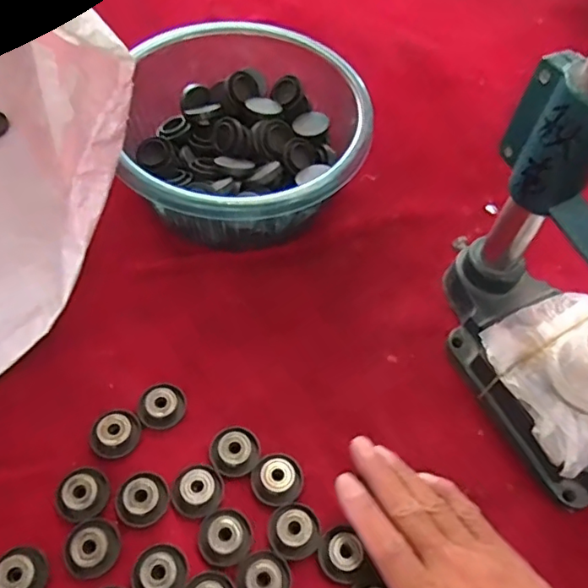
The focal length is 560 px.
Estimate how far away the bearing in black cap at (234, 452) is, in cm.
37.7
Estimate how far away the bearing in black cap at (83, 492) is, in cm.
35.8
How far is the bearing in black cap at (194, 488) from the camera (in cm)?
36.3
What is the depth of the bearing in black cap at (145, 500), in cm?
35.9
